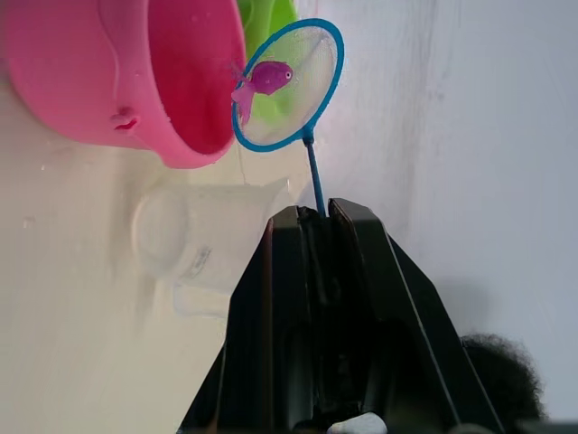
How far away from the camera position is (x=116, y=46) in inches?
5.38

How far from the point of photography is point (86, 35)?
139 mm

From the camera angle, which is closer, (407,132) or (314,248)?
(314,248)

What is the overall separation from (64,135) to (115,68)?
0.084m

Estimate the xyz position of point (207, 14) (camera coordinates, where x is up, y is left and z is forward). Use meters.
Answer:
(0.116, 0.048, 0.204)

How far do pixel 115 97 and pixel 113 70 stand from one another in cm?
1.2

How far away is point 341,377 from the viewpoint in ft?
0.210

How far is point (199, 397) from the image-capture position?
2.45 inches

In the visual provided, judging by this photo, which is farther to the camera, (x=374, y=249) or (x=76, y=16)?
(x=76, y=16)

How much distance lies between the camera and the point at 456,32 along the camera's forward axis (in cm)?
64.8

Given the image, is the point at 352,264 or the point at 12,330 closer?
the point at 352,264

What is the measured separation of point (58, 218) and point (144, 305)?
0.363 feet

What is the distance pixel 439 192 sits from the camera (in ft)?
2.417

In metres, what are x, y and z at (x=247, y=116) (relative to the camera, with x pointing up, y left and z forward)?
(0.050, 0.022, 0.182)

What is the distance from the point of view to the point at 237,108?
178 mm

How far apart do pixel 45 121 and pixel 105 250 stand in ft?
0.328

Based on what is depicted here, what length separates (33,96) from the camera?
171mm

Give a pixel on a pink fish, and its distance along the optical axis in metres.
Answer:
(267, 77), 0.180 metres

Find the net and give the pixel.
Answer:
(286, 82)
